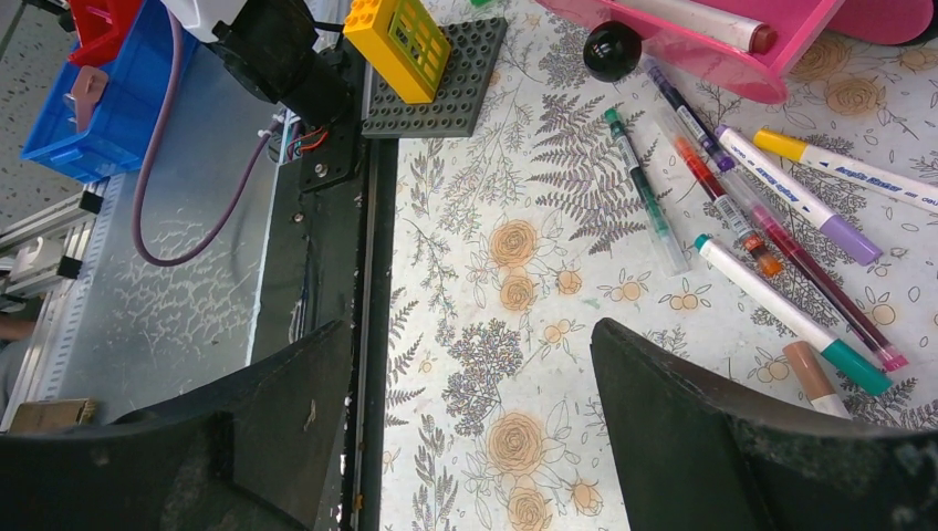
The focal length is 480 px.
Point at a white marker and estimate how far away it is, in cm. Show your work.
Location: (757, 163)
Endpoints: (717, 130), (873, 259)
Size in pixels = sqrt((873 - 717)^2 + (259 - 130)^2) = 202 px
Real size: about 12.1 cm
Distance = focal length * real size / size in pixels = 480 * 12.1 / 202 = 28.8 cm
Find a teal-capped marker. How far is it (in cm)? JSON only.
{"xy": [809, 331], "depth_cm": 26.1}
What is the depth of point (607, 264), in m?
0.334
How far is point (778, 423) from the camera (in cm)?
6.7
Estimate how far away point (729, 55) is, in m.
0.201
